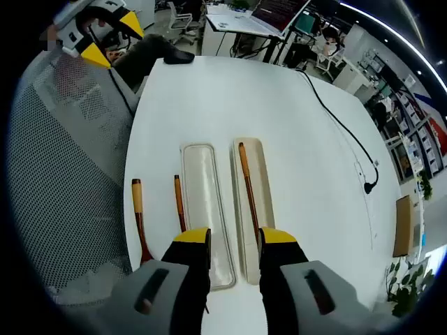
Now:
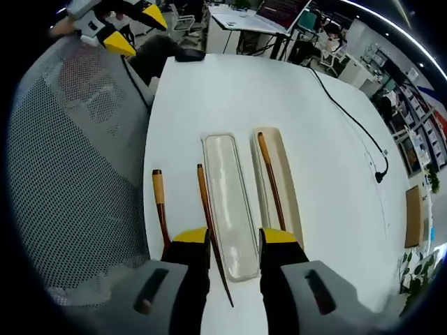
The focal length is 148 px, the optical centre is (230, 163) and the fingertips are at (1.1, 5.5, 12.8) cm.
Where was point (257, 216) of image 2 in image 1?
[232, 227]
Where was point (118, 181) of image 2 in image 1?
[104, 182]
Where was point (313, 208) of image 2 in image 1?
[292, 219]
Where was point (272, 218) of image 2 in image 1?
[247, 230]
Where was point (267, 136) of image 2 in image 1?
[248, 147]
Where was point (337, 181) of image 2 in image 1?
[321, 192]
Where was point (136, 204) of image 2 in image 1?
[119, 207]
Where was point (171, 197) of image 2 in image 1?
[149, 206]
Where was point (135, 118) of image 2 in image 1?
[120, 121]
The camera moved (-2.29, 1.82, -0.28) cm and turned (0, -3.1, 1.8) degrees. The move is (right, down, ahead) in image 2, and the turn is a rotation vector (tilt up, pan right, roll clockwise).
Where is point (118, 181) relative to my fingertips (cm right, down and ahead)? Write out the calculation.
Same point in image 1: (104, 182)
Lens distortion: too large to triangulate
Depth ~ 18.4 cm
Right of the camera ~ -17.9 cm
Down from the camera ~ 2.9 cm
Offset = (right, down, depth) - fingertips = (-17.9, 2.9, 18.4) - (1.1, 5.5, 12.8) = (-19.0, -2.6, 5.6) cm
Between the fingers? no
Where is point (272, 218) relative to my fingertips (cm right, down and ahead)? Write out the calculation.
Same point in image 1: (247, 230)
Lens distortion: too large to triangulate
Depth ~ 20.3 cm
Right of the camera ~ 6.2 cm
Down from the camera ~ 8.3 cm
Offset = (right, down, depth) - fingertips = (6.2, 8.3, 20.3) - (1.1, 5.5, 12.8) = (5.1, 2.8, 7.5) cm
Between the fingers? no
